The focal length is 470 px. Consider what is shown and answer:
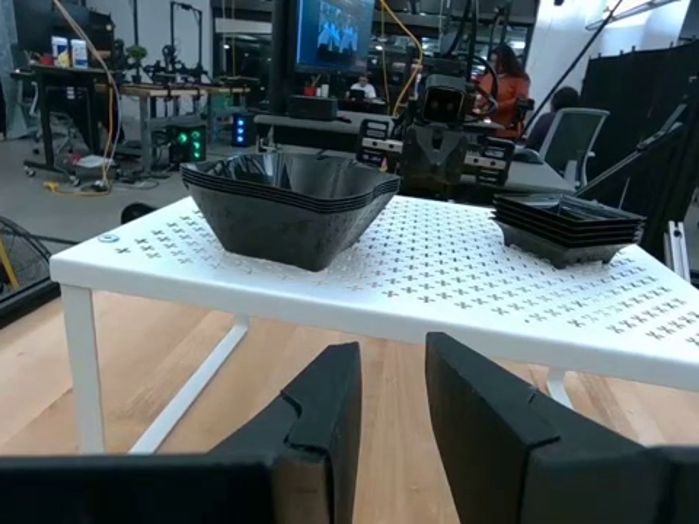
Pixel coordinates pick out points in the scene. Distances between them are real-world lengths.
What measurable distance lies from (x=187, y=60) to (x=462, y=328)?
427.2 centimetres

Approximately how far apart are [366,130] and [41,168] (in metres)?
4.44

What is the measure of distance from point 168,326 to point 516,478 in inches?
17.86

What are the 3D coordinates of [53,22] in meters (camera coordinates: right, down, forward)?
(-2.197, -1.775, 3.449)

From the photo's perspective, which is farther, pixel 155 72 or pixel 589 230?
pixel 155 72

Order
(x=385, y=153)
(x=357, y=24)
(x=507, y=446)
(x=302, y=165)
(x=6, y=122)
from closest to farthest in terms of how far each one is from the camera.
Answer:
(x=507, y=446)
(x=302, y=165)
(x=385, y=153)
(x=357, y=24)
(x=6, y=122)

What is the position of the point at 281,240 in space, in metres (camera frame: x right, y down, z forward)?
(-0.038, -0.012, 0.264)

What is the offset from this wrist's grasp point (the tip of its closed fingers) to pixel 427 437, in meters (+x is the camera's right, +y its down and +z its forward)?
(0.050, 0.114, 0.249)

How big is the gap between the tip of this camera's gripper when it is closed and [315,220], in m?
0.15

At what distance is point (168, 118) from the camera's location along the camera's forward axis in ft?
14.33

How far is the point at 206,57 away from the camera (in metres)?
3.94

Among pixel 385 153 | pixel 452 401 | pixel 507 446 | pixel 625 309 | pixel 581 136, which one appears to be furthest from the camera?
pixel 581 136

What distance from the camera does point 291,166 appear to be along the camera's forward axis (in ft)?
1.22

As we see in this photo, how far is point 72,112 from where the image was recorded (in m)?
3.85

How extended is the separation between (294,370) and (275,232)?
0.20 metres

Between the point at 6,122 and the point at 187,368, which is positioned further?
the point at 6,122

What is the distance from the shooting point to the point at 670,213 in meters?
0.72

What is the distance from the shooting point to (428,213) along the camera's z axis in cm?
38.4

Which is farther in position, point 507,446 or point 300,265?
point 300,265

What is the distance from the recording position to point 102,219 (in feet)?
10.75

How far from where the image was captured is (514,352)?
0.23 meters

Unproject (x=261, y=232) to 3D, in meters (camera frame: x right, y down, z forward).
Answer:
(-0.050, -0.017, 0.265)

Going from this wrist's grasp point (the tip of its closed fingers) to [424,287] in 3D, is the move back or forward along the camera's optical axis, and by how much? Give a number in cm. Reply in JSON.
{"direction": "forward", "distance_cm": 14.4}

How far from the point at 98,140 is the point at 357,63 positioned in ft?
10.69

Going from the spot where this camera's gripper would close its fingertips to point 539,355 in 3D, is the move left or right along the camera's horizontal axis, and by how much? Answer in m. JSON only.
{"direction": "right", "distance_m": 0.082}

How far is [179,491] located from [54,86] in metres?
4.63

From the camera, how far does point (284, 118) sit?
4.153 feet
